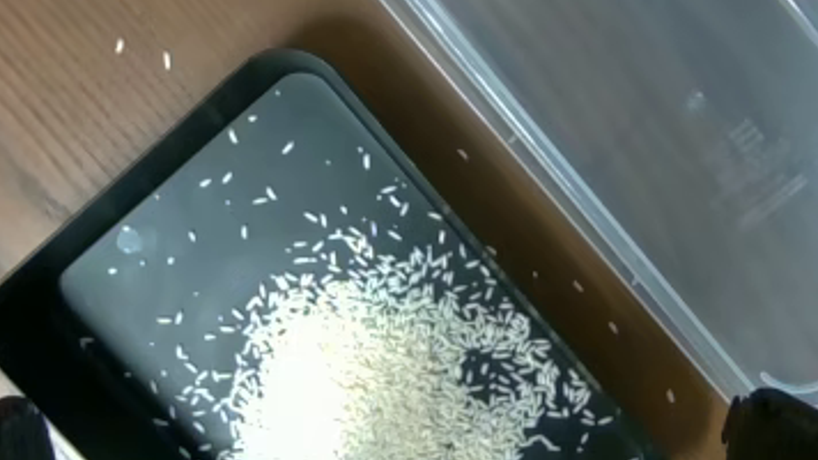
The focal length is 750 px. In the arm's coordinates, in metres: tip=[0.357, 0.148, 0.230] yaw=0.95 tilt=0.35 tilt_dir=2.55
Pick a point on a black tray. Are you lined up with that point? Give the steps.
Black tray: pixel (51, 355)
Spot straight below the gripper: (384, 186)
Error right in the picture ≈ -0.151 m
Error up in the picture ≈ -0.079 m
Picture right, in the arm's axes = (cos(yaw), sin(yaw)) = (cos(0.95), sin(0.95)) = (0.582, 0.813)
Picture up, in the arm's axes = (-sin(yaw), cos(yaw)) = (-0.813, 0.582)
Move = error right × picture right + error up × picture up = -0.151 × (0.582, 0.813) + (-0.079) × (-0.813, 0.582) = (-0.024, -0.169) m
Target = tip + move = (0.357, 0.148) + (-0.024, -0.169) = (0.333, -0.021) m
Distance to move = √((-0.024)² + (-0.169)²) = 0.171 m
Lined up (within 0.02 m)? 0.171 ≥ 0.02, so no
